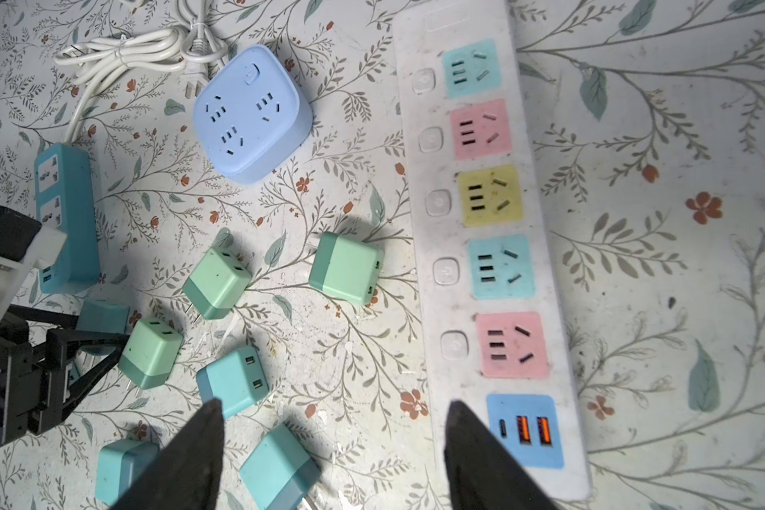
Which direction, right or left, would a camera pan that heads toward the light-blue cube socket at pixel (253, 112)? left
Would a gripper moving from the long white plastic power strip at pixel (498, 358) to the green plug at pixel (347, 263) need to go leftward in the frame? yes
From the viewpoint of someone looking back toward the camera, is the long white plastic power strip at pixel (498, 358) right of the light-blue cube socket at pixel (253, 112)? no
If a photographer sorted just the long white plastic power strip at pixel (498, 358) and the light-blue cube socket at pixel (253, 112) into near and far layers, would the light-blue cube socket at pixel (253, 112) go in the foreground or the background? the background
